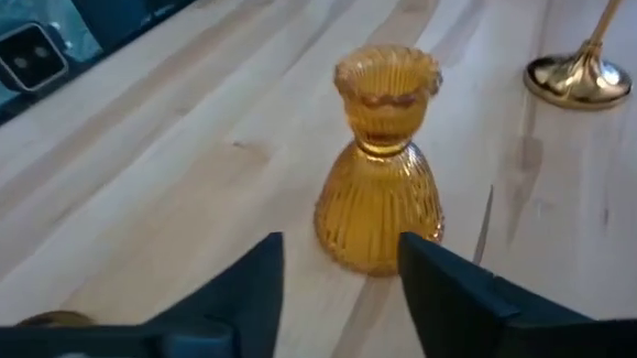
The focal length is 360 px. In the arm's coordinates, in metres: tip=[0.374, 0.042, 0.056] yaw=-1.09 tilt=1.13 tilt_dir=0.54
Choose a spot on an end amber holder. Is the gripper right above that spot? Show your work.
End amber holder: pixel (379, 198)
Where the gripper would land: (356, 334)
Error right in the image: about 0.015 m
Error up in the image: about 0.043 m
Image right, in the arm's axes = (cos(yaw), sin(yaw)) = (cos(-1.09), sin(-1.09)) = (0.462, -0.887)
Image up, in the arm's axes = (-sin(yaw), cos(yaw)) = (0.887, 0.462)
Move = error right * image right + error up * image up = 0.015 * (0.462, -0.887) + 0.043 * (0.887, 0.462) = (0.045, 0.007) m
Goal = tip + move = (0.374, 0.042) + (0.045, 0.007) = (0.419, 0.049) m
Distance to move = sqrt(0.045^2 + 0.007^2) = 0.046 m
Lined up (within 0.02 m)? 0.046 >= 0.02, so no
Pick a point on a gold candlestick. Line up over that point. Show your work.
Gold candlestick: pixel (579, 82)
Where the gripper would land: (356, 334)
Error right in the image: about 0.165 m
Error up in the image: about 0.160 m
Image right, in the arm's axes = (cos(yaw), sin(yaw)) = (cos(-1.09), sin(-1.09)) = (0.462, -0.887)
Image up, in the arm's axes = (-sin(yaw), cos(yaw)) = (0.887, 0.462)
Move = error right * image right + error up * image up = 0.165 * (0.462, -0.887) + 0.160 * (0.887, 0.462) = (0.218, -0.072) m
Goal = tip + move = (0.374, 0.042) + (0.218, -0.072) = (0.592, -0.030) m
Distance to move = sqrt(0.218^2 + (-0.072)^2) = 0.230 m
Lined up before the move (within 0.02 m)? 0.230 >= 0.02, so no
